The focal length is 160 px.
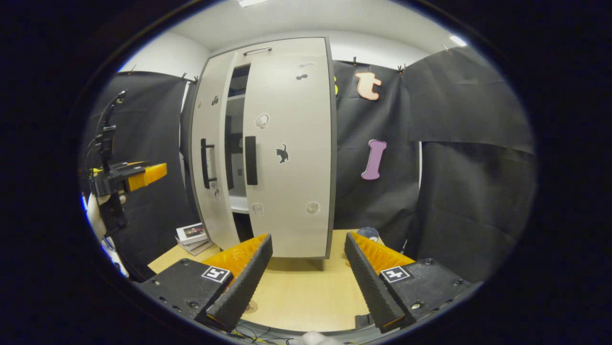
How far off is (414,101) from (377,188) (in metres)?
0.745

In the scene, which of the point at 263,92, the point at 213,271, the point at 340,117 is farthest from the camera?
the point at 340,117

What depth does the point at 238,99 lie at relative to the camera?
0.445 m

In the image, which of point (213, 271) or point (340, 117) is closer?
point (213, 271)

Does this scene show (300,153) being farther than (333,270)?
No

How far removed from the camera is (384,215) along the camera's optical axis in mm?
998

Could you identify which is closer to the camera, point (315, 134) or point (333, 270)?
point (315, 134)

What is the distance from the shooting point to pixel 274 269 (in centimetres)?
57.0

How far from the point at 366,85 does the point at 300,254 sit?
1.170m

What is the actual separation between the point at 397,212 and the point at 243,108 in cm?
121.7

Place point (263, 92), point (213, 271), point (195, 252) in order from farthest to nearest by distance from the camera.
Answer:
point (195, 252)
point (263, 92)
point (213, 271)

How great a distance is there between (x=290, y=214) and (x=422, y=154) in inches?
35.90

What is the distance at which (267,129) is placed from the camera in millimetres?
375

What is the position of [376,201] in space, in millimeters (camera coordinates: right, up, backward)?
(491, -196, -985)

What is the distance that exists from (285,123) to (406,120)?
911 mm

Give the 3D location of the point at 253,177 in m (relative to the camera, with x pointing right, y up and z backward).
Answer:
(-0.142, -0.002, -0.396)

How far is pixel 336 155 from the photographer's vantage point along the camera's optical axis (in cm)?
42.3

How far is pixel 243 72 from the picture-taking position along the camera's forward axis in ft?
1.444

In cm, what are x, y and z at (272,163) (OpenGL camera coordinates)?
(-8.8, 3.9, -39.4)

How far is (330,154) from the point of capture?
0.418 metres

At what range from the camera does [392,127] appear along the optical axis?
0.866m

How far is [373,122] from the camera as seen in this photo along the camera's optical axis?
87.7cm

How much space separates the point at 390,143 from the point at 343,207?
0.593 meters
